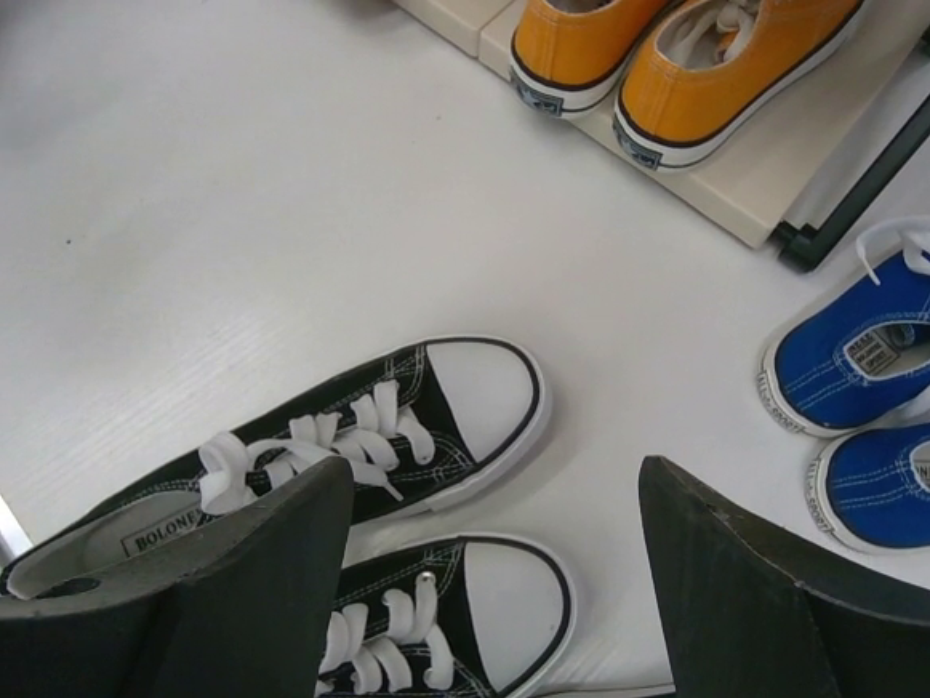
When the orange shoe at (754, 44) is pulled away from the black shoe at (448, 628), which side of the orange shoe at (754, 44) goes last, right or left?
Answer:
Left.
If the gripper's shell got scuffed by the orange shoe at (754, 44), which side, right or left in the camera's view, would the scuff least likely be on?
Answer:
Left.
